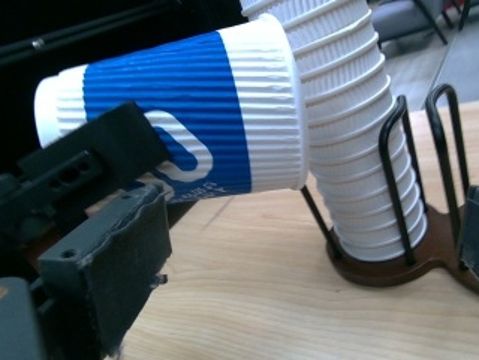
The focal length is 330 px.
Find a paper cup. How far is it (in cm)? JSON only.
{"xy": [211, 84], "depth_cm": 11.4}
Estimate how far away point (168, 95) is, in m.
0.11
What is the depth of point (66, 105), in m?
0.11
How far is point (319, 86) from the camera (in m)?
0.20
